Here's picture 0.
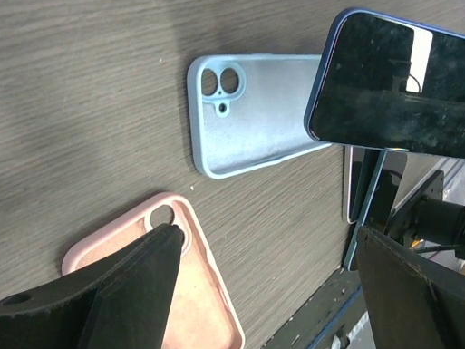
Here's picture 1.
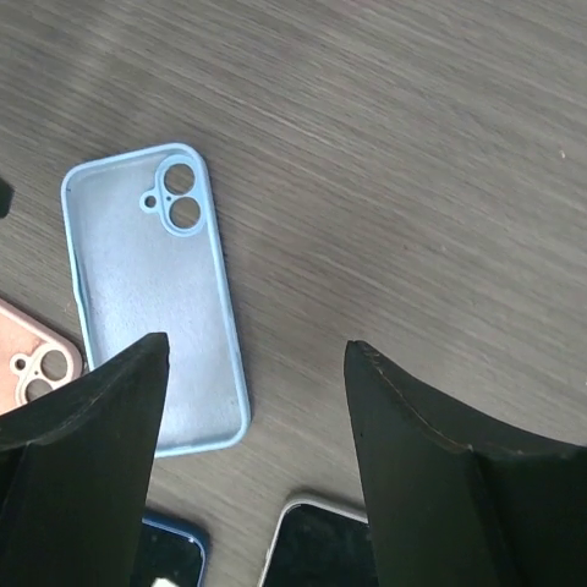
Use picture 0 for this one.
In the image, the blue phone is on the right.
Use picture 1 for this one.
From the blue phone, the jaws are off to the right as seen in the photo.
